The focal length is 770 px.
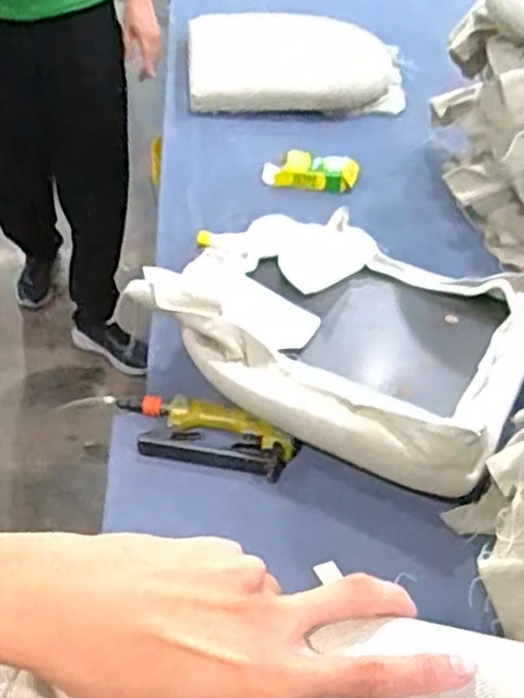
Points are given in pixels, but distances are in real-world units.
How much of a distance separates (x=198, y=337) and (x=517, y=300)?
493 millimetres

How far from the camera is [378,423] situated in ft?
2.926

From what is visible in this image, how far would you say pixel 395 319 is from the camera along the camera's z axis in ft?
3.697

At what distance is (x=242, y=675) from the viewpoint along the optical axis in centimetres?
27.5

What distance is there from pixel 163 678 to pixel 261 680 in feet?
0.123

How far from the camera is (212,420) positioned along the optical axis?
101.6 cm

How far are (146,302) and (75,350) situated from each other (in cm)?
135.8

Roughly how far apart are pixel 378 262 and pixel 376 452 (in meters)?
0.418

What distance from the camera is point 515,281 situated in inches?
47.21

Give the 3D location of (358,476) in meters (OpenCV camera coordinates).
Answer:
(0.120, 0.160, 0.947)

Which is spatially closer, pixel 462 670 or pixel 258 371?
pixel 462 670

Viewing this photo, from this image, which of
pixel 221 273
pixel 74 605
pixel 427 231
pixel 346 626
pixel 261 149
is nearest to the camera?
pixel 74 605

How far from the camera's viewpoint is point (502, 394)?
1002mm

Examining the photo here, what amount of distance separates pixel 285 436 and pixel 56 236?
1.762m

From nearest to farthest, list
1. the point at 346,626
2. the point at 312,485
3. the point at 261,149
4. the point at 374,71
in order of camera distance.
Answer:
the point at 346,626 → the point at 312,485 → the point at 261,149 → the point at 374,71

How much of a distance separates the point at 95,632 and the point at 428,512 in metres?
0.717

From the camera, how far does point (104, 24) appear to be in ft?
6.470

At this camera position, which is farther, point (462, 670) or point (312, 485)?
point (312, 485)

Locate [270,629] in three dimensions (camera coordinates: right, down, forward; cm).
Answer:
(0.4, 11.2, 29.2)

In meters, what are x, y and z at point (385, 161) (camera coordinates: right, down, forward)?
(0.249, -0.357, 1.689)

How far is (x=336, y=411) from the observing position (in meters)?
0.916

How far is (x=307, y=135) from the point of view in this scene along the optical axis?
5.671ft

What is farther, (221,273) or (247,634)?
(221,273)
